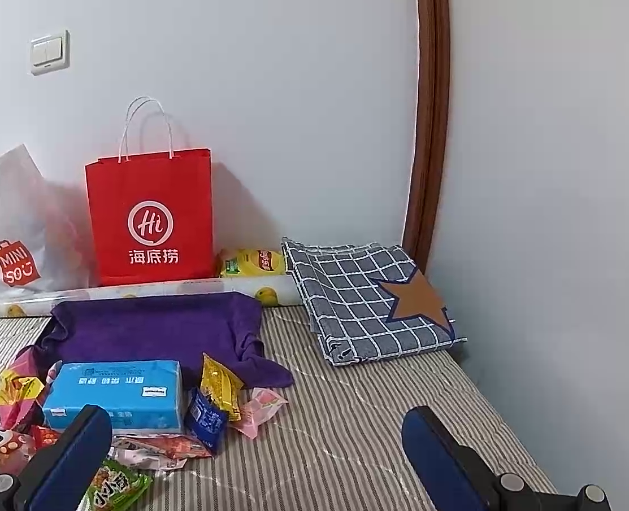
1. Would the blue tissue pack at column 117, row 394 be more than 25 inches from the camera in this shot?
No
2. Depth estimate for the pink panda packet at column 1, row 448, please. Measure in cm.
18.8 centimetres
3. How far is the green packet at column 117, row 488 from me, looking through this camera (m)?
0.222 metres
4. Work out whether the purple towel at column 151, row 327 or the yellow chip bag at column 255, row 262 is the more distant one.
The yellow chip bag
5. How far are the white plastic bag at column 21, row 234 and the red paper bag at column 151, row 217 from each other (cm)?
25.3 centimetres
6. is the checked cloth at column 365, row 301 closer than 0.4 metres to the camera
No
